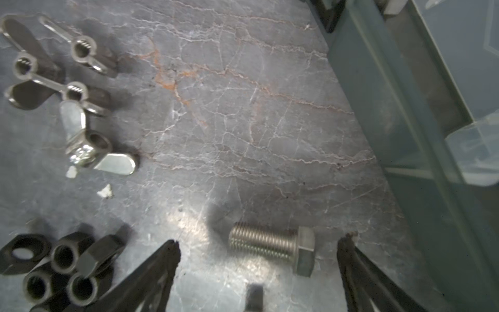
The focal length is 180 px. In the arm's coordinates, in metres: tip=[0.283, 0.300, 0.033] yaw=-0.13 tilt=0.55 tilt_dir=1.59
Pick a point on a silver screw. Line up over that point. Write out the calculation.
Silver screw: at (273, 245)
Going straight down, the gripper lands at: (256, 238)
Offset right in the picture ≈ 0.011 m
Offset up in the picture ≈ -0.004 m
Picture right, in the arm's axes = (cos(yaw), sin(yaw)) = (cos(-0.13), sin(-0.13)) = (0.992, -0.130)
Picture up, in the arm's axes = (-sin(yaw), cos(yaw)) = (0.130, 0.992)
Move = offset right × picture right + offset up × picture up = 0.011 × (0.992, -0.130) + (-0.004) × (0.130, 0.992) = (0.010, -0.005) m
New position = tip + move = (0.283, 0.300) + (0.010, -0.005) = (0.293, 0.295) m
Length of the move = √(0.010² + (-0.005)²) = 0.011 m
Lined up already (within 0.02 m)? 0.011 < 0.02, so yes
